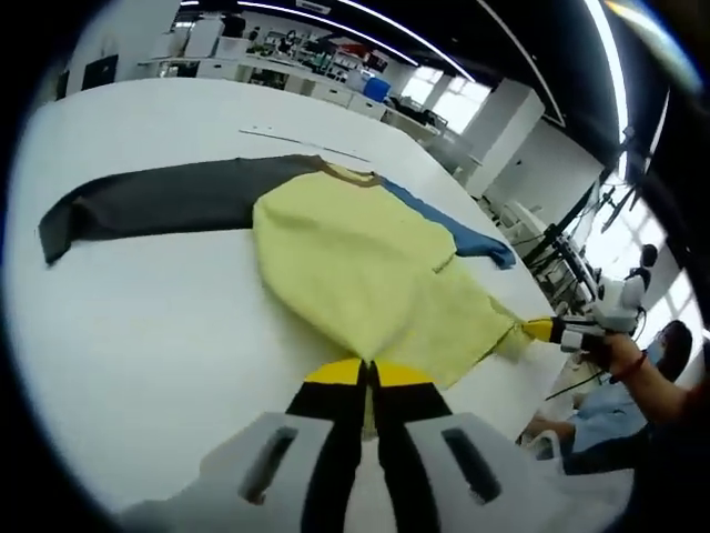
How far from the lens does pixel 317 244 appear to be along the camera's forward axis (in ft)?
0.724

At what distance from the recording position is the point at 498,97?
313.6cm

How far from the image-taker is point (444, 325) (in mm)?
233

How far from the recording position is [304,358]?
0.522ft

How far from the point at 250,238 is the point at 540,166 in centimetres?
540.8

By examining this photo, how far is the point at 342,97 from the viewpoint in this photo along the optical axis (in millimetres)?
1913

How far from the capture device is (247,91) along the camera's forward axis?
1.823 feet

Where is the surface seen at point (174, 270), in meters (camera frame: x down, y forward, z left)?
(0.009, 0.146, 0.159)

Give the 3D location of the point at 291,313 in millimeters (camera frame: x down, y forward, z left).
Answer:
(43, 177, 60)

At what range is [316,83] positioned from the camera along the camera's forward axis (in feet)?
5.666

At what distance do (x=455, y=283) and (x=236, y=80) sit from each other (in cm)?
249.5

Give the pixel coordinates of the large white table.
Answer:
[144,334]

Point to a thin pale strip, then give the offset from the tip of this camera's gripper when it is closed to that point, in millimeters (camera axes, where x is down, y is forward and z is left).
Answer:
[306, 140], offset (-299, 308, 121)

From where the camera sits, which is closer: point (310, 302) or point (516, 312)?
point (310, 302)

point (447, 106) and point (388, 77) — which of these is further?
point (388, 77)

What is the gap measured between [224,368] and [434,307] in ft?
0.680

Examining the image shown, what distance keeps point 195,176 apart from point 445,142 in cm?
301.8

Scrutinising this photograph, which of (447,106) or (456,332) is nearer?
(456,332)

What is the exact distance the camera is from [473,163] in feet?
9.996
